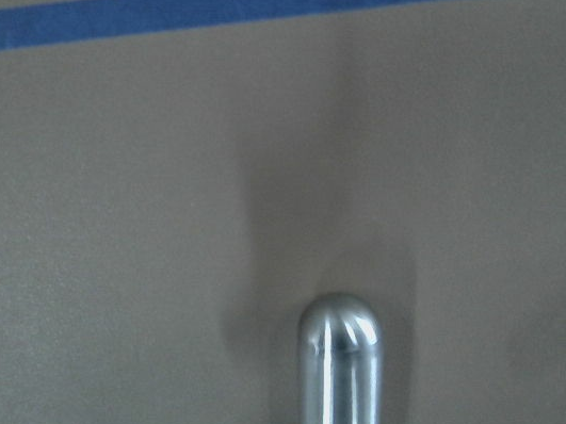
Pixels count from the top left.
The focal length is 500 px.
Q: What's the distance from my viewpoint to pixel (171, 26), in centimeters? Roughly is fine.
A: 12 cm
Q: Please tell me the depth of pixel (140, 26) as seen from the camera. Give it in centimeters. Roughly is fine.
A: 12 cm
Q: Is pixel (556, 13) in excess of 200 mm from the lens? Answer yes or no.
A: No
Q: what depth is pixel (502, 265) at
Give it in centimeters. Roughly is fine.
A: 15 cm
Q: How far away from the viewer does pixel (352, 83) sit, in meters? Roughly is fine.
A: 0.13 m
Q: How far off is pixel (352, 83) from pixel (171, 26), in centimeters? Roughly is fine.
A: 5 cm
